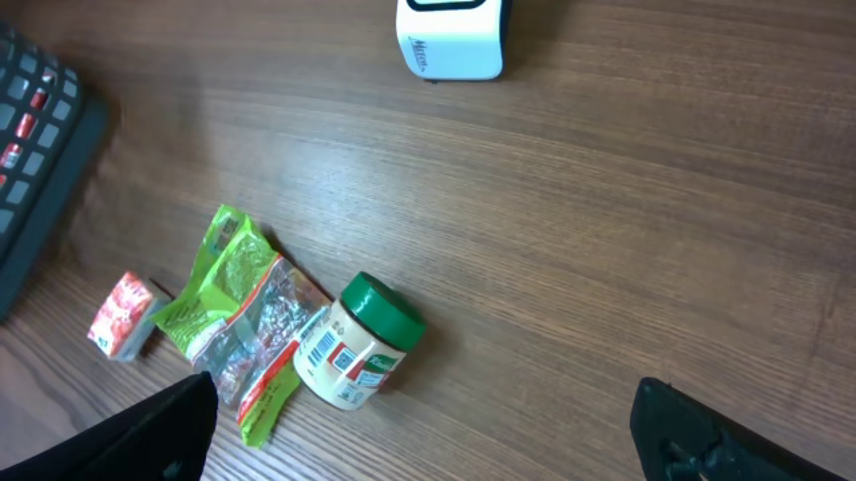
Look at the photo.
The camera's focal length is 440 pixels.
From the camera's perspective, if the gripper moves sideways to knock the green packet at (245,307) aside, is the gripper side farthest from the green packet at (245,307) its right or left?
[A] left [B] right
B
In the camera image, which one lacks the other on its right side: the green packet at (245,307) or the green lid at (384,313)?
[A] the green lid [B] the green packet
A
